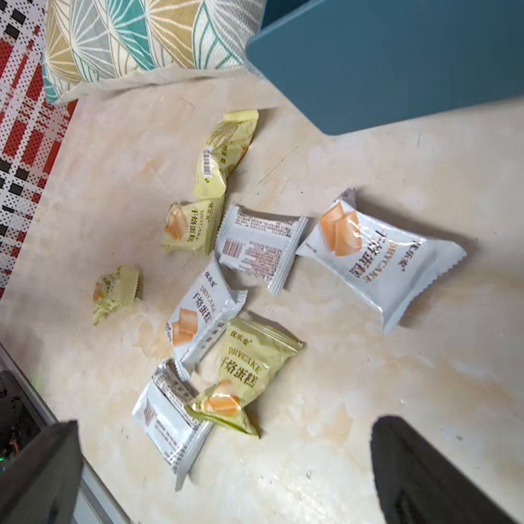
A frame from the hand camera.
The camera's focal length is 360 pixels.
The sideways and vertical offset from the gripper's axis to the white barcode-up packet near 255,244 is 1.0 inches right and 1.4 inches down.
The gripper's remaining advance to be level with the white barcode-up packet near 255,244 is 7.1 inches.
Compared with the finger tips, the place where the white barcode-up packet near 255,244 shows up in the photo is higher.
